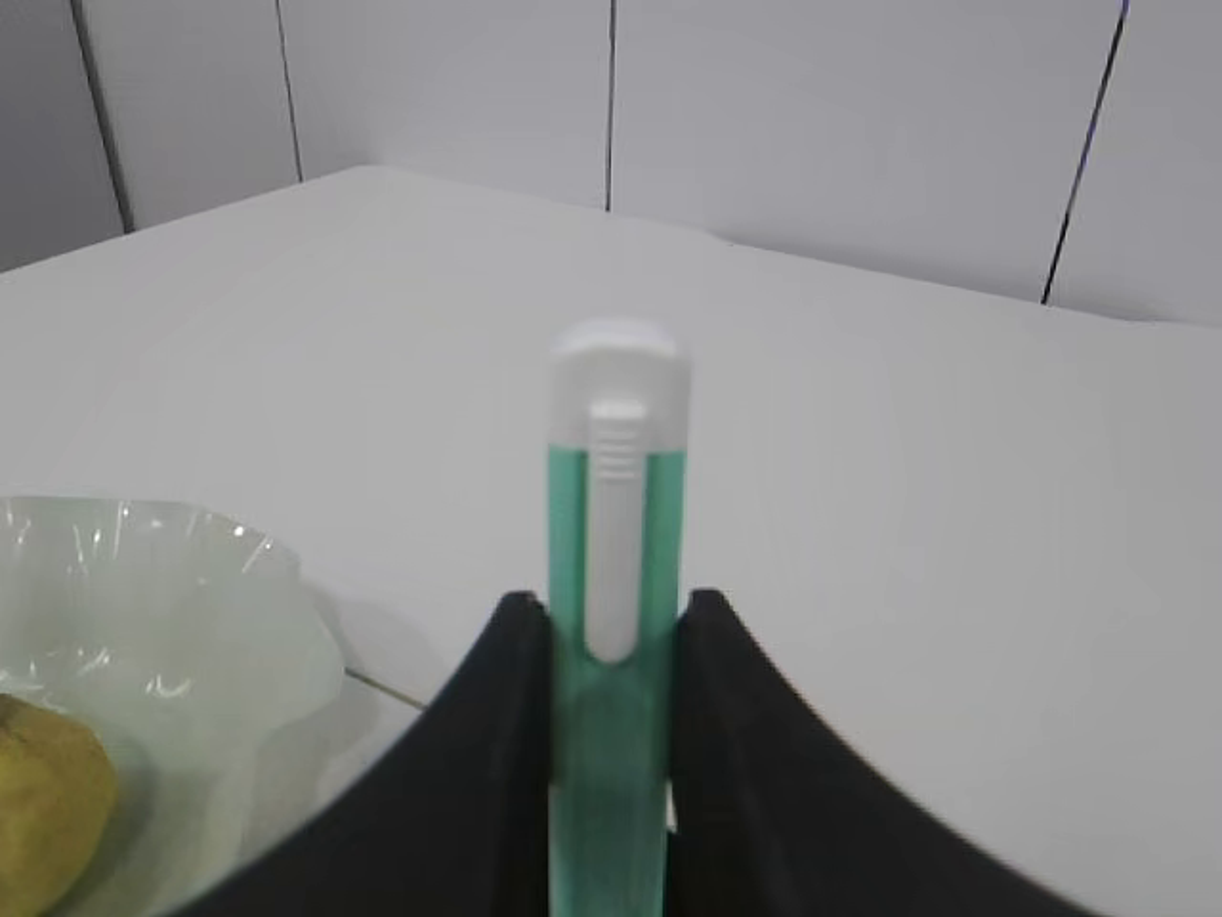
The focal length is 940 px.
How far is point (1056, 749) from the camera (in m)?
0.347
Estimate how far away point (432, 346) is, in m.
0.639
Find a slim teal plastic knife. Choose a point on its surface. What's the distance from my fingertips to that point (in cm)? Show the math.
Where the fingertips would meet: pixel (605, 619), depth ≈ 12.1 cm
Slim teal plastic knife: pixel (621, 377), depth ≈ 9.4 cm
Ahead = object depth - fingertip depth = 9.4 - 12.1 = -2.7 cm
Right of the fingertips ≈ 0.2 cm
Down from the fingertips ≈ -3.0 cm
Total distance = √(ahead² + right² + down²) = √((-2.7)² + 0.2² + (-3.0)²) = 4.0 cm
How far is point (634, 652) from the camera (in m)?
0.104
